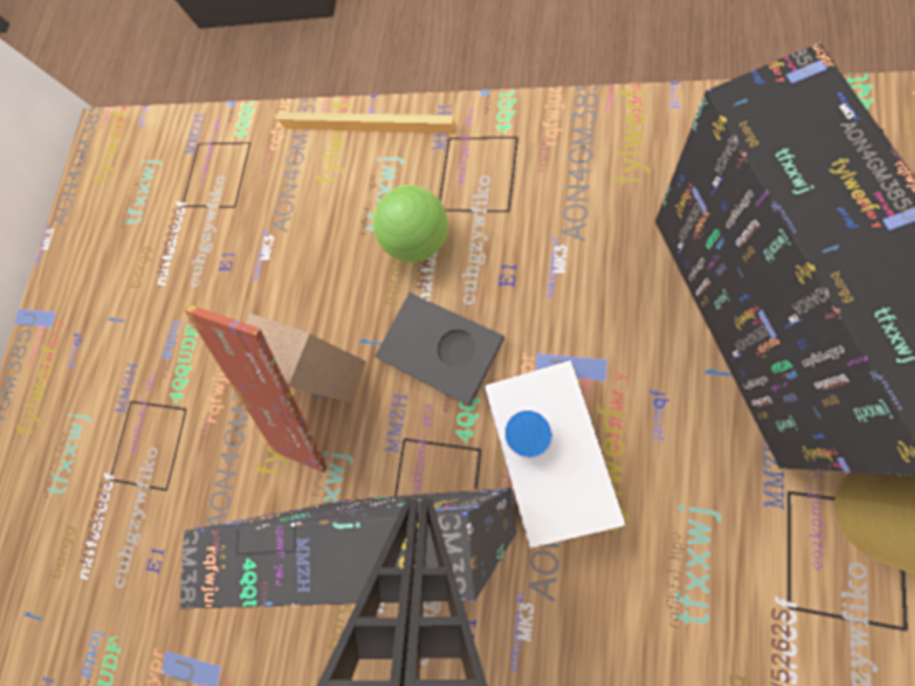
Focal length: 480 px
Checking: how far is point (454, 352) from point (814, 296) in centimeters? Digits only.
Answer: 25.8
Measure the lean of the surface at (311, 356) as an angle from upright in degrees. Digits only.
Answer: 0
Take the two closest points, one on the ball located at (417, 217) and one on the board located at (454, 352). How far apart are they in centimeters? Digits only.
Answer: 2.6
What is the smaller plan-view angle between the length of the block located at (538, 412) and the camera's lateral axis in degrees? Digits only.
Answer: 75
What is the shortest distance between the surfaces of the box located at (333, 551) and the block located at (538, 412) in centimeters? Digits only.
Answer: 0.5
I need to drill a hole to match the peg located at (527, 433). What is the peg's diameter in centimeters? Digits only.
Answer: 3.4
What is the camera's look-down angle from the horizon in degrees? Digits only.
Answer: 72
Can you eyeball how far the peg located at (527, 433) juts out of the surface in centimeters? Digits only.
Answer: 1.6
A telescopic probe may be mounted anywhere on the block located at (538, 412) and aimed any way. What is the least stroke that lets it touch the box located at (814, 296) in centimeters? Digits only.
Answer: 11.3
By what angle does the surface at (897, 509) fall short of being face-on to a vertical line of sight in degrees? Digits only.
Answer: 90
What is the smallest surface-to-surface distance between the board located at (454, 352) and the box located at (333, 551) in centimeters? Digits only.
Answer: 6.9
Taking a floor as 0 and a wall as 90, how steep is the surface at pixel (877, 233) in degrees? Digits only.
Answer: 0
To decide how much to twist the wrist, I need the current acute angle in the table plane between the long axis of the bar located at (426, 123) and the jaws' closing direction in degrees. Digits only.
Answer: 12
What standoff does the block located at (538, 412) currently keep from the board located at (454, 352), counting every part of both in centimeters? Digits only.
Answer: 1.0
